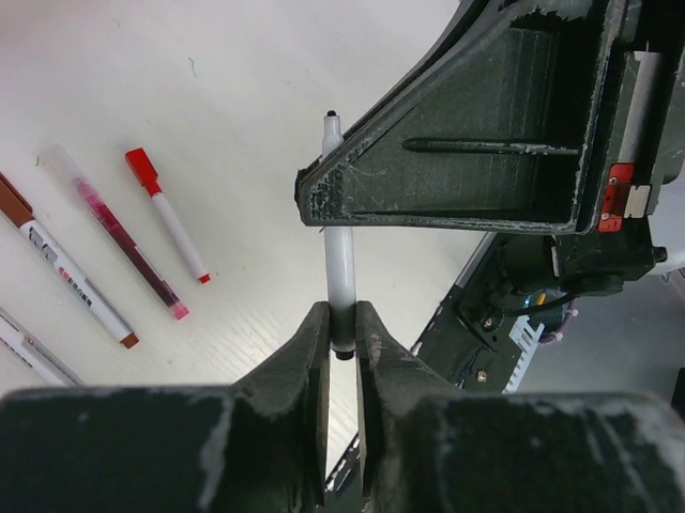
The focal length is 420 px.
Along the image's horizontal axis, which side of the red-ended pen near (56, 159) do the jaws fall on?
right
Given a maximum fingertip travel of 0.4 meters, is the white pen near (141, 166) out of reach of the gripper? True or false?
False
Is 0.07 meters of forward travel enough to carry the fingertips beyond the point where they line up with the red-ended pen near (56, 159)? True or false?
False
